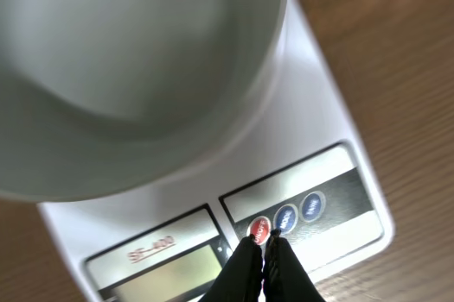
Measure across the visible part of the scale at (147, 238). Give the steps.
True span ≈ 15.3 cm
Edge pixels: (60, 253), (350, 119)
Span in pixels = √((350 - 60)² + (253 - 119)²) = 319 px
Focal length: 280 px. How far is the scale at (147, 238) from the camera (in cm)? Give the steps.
Depth = focal length × true span / span in pixels = 280 × 15.3 / 319 = 13.4 cm
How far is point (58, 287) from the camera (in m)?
0.154
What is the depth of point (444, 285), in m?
0.158
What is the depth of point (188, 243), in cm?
13.5
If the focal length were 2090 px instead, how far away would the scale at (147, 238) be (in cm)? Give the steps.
Depth = focal length × true span / span in pixels = 2090 × 15.3 / 319 = 100.2 cm
